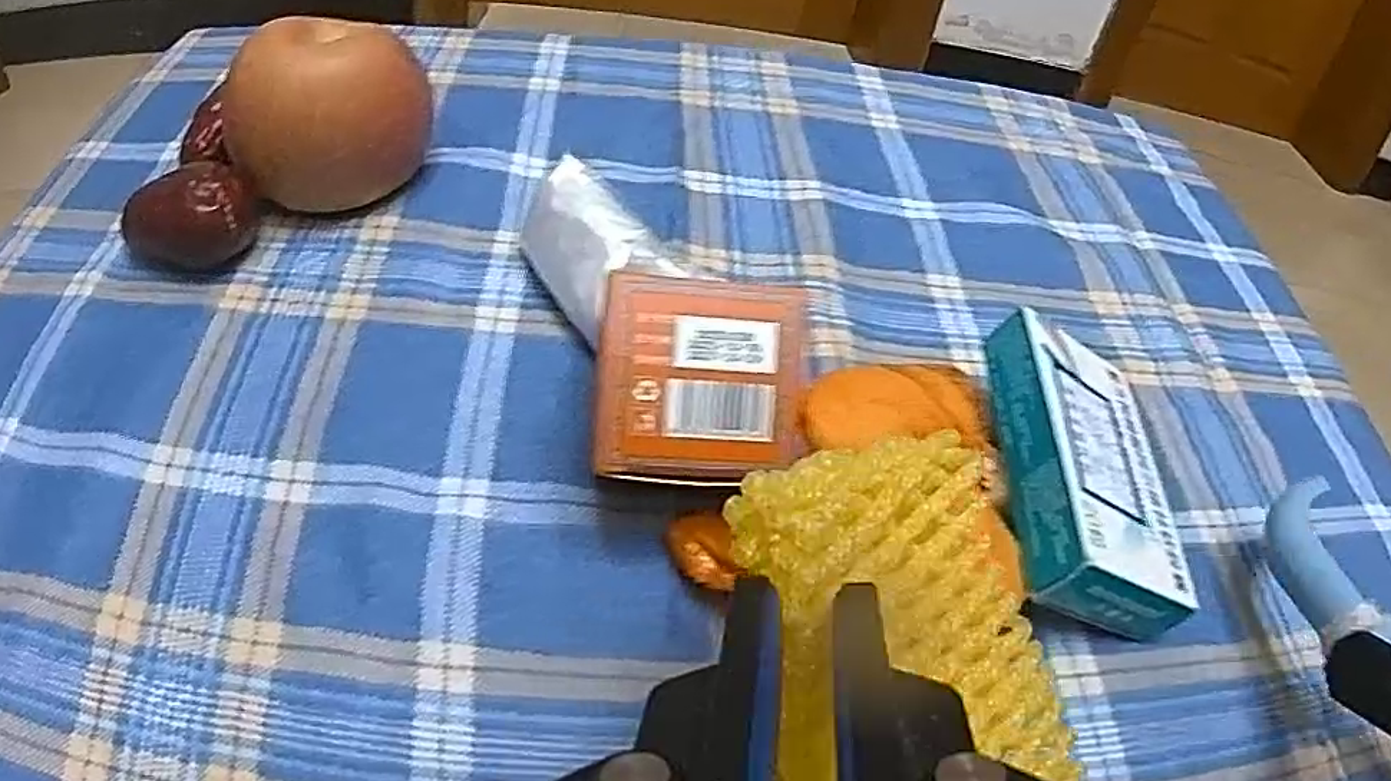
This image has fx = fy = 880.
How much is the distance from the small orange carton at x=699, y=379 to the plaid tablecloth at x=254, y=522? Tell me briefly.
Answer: Just about 118mm.
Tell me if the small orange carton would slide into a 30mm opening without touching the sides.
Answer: No.
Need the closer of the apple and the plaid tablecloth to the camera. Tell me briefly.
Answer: I'd say the plaid tablecloth.
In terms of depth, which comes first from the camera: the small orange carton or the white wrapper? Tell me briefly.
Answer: The small orange carton is in front.
